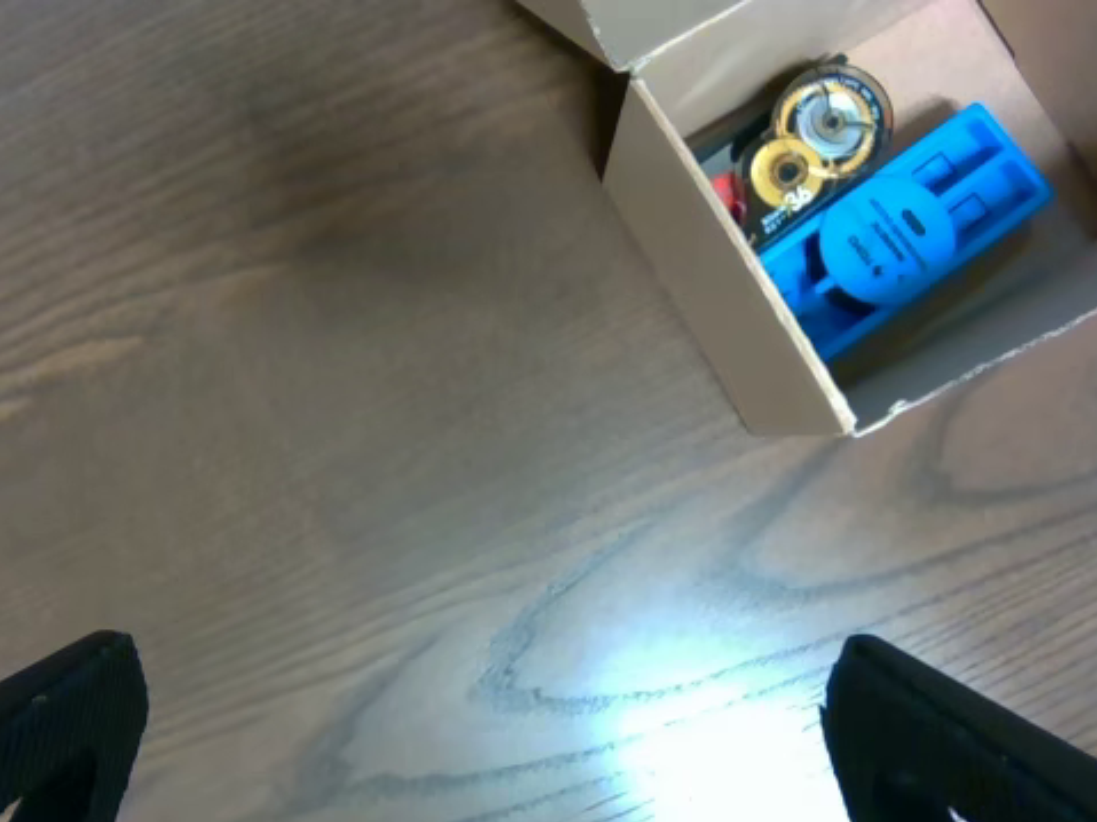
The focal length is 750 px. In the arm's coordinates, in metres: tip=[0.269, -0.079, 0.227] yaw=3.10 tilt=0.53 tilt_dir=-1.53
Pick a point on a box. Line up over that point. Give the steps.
Box: pixel (1079, 67)
Going straight down, the gripper lands at: (500, 530)
Gap right in the image ~ 0.234 m
Gap up in the image ~ 0.192 m
Image right, in the arm's axes = (cos(yaw), sin(yaw)) = (cos(3.10), sin(3.10)) = (-0.999, 0.042)
Image up, in the arm's axes = (-sin(yaw), cos(yaw)) = (-0.042, -0.999)
Move = gap right * image right + gap up * image up = 0.234 * (-0.999, 0.042) + 0.192 * (-0.042, -0.999) = (-0.242, -0.182) m
Goal = tip + move = (0.269, -0.079) + (-0.242, -0.182) = (0.027, -0.261) m
Length of the move = sqrt((-0.242)**2 + (-0.182)**2) = 0.303 m
Lined up already (within 0.02 m)? 0.303 >= 0.02, so no
